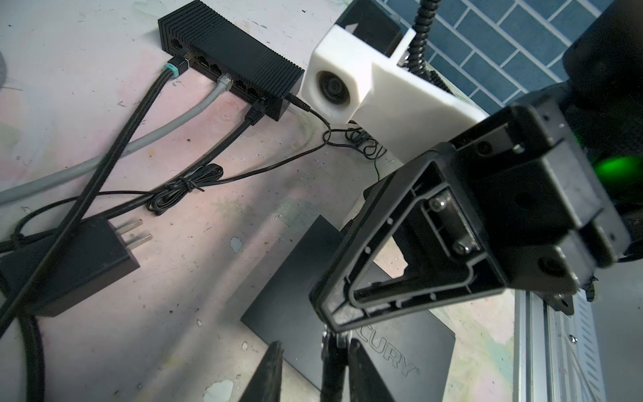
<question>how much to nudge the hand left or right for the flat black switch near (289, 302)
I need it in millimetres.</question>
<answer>Left 16 mm</answer>
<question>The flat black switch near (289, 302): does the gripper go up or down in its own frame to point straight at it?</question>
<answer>Down</answer>
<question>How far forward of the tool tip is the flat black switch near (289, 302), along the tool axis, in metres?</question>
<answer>Approx. 0.062 m</answer>
